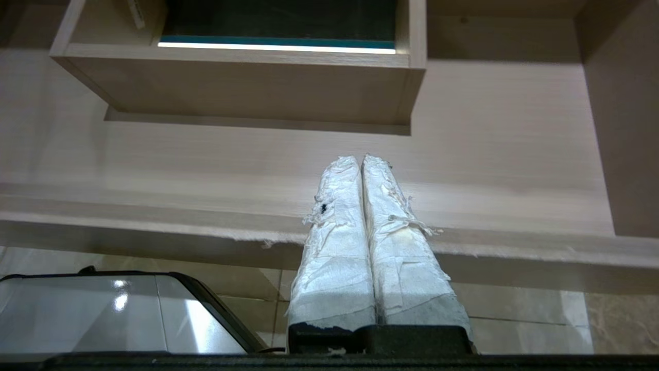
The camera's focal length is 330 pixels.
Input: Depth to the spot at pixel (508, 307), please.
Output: Around 0.586 m.
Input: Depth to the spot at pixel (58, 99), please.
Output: Around 0.469 m.
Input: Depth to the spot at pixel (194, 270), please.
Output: Around 0.634 m.
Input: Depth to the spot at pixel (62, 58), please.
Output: Around 0.354 m.
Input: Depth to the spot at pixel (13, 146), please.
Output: Around 0.448 m.
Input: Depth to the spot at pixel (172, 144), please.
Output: Around 0.440 m.
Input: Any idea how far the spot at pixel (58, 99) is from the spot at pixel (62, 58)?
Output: Around 0.154 m.
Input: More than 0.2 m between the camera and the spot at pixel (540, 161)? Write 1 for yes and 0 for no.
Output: 1
